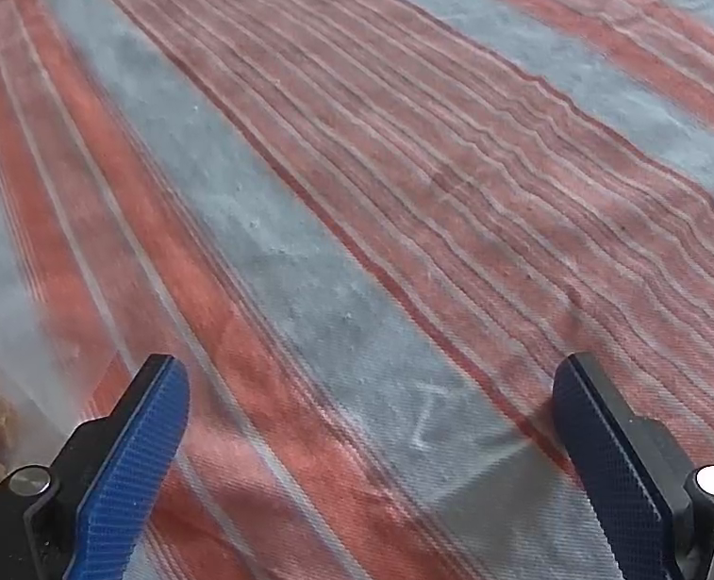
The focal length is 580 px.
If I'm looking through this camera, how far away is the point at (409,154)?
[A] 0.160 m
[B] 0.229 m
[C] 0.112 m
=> A
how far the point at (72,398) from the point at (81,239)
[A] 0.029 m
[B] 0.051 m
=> B
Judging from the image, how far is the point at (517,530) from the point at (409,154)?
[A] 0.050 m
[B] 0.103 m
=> B
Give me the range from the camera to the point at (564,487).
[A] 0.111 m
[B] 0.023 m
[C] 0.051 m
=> A
